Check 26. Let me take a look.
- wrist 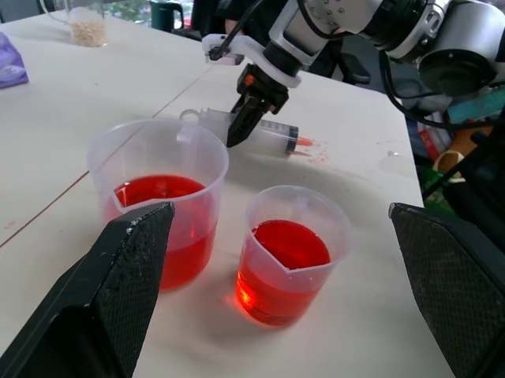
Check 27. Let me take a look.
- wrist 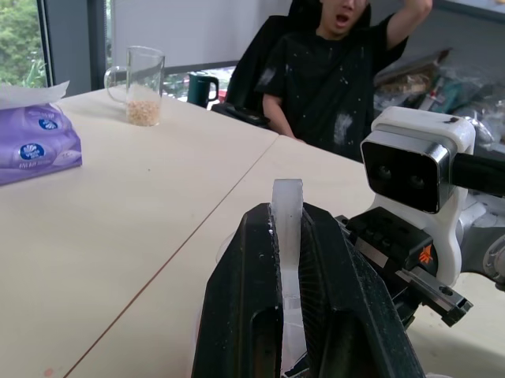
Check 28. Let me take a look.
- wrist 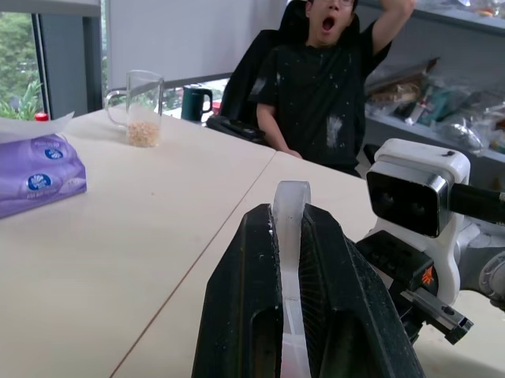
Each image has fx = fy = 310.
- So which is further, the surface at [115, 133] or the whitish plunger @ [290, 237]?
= surface at [115, 133]
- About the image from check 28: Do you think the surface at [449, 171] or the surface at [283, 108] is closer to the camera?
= surface at [449, 171]
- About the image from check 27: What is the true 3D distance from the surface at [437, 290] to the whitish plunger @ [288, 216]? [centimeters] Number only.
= 9.5
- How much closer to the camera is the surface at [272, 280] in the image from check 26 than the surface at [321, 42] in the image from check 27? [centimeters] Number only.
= 80.9
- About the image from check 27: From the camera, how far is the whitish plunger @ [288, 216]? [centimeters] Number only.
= 9.1
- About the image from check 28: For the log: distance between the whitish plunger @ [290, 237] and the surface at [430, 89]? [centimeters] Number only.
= 156.5
